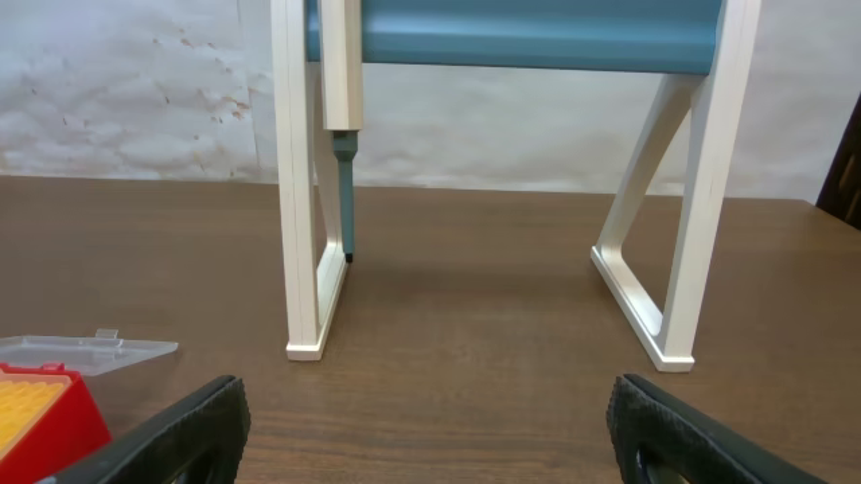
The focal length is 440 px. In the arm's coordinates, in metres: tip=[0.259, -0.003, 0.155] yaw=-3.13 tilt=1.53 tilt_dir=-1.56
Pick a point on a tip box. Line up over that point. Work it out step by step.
Tip box: at (34, 404)
Going straight down, the gripper lands: below the picture
Error right in the picture: about -0.194 m
Error up in the picture: about 0.078 m
Picture right, in the arm's axes = (cos(yaw), sin(yaw)) = (cos(-3.13), sin(-3.13)) = (-1.000, -0.012)
Picture up, in the arm's axes = (-sin(yaw), cos(yaw)) = (0.012, -1.000)
Move = error right * picture right + error up * picture up = -0.194 * (-1.000, -0.012) + 0.078 * (0.012, -1.000) = (0.195, -0.076) m
Target = tip + move = (0.259, -0.003) + (0.195, -0.076) = (0.454, -0.079) m
Distance to move = sqrt(0.195^2 + (-0.076)^2) = 0.209 m
Lined up before the move (within 0.02 m)? 0.209 >= 0.02, so no
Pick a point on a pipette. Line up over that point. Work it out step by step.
Pipette: at (341, 114)
Going straight down, the gripper lands: below the picture
Error right in the picture: about -0.056 m
Error up in the picture: about 0.198 m
Picture right, in the arm's axes = (cos(yaw), sin(yaw)) = (cos(-3.13), sin(-3.13)) = (-1.000, -0.012)
Picture up, in the arm's axes = (-sin(yaw), cos(yaw)) = (0.012, -1.000)
Move = error right * picture right + error up * picture up = -0.056 * (-1.000, -0.012) + 0.198 * (0.012, -1.000) = (0.058, -0.197) m
Target = tip + move = (0.259, -0.003) + (0.058, -0.197) = (0.317, -0.200) m
Distance to move = sqrt(0.058^2 + (-0.197)^2) = 0.205 m
Lined up before the move (within 0.02 m)? 0.205 >= 0.02, so no
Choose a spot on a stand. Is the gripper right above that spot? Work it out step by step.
Stand: at (511, 30)
Going straight down, the gripper lands: below the picture
Error right in the picture: about 0.046 m
Error up in the picture: about 0.235 m
Picture right, in the arm's axes = (cos(yaw), sin(yaw)) = (cos(-3.13), sin(-3.13)) = (-1.000, -0.012)
Picture up, in the arm's axes = (-sin(yaw), cos(yaw)) = (0.012, -1.000)
Move = error right * picture right + error up * picture up = 0.046 * (-1.000, -0.012) + 0.235 * (0.012, -1.000) = (-0.043, -0.236) m
Target = tip + move = (0.259, -0.003) + (-0.043, -0.236) = (0.216, -0.239) m
Distance to move = sqrt((-0.043)^2 + (-0.236)^2) = 0.240 m
Lined up (within 0.02 m)? 0.240 >= 0.02, so no
